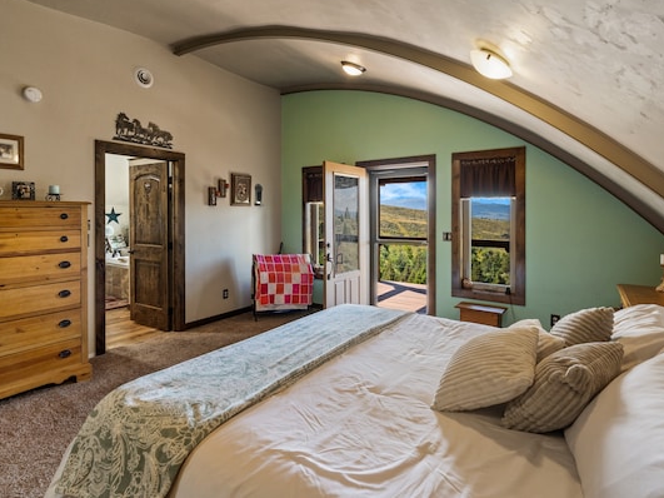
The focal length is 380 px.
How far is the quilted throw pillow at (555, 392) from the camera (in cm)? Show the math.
Opposite edges: (608, 341), (521, 431)
True size: about 38.1 cm
Size in pixels = sqrt((608 - 521)^2 + (431 - 341)^2) = 125 px
Distance from the camera = focal length * true size / size in pixels = 380 * 38.1 / 125 = 115.8 cm
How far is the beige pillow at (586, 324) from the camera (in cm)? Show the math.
Opposite edges: (550, 330), (613, 322)
True size: about 25.9 cm
Size in pixels = sqrt((613 - 550)^2 + (330 - 322)^2) = 64 px
Distance from the camera = focal length * true size / size in pixels = 380 * 25.9 / 64 = 153.8 cm
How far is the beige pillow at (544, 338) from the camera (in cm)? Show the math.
Opposite edges: (524, 319), (552, 353)
True size: about 16.8 cm
Size in pixels = sqrt((552 - 524)^2 + (353 - 319)^2) = 44 px
Distance from the camera = focal length * true size / size in pixels = 380 * 16.8 / 44 = 145.1 cm
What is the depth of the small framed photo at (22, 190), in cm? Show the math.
Opposite edges: (11, 190), (35, 190)
True size: about 18.8 cm
Size in pixels = 35 - 11 = 24 px
Distance from the camera = focal length * true size / size in pixels = 380 * 18.8 / 24 = 297.7 cm
